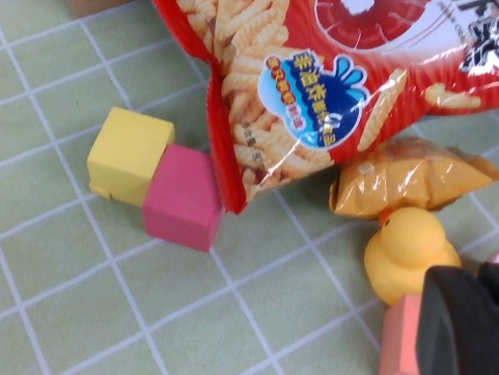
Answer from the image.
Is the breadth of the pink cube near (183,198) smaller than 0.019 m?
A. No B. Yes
A. No
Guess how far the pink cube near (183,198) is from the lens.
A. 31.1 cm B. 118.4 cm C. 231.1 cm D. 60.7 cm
A. 31.1 cm
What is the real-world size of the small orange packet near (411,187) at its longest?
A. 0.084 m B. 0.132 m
A. 0.084 m
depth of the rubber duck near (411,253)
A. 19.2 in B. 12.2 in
B. 12.2 in
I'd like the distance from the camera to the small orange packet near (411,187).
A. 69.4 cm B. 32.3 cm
B. 32.3 cm
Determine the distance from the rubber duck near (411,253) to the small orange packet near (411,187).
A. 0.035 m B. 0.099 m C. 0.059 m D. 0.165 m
A. 0.035 m
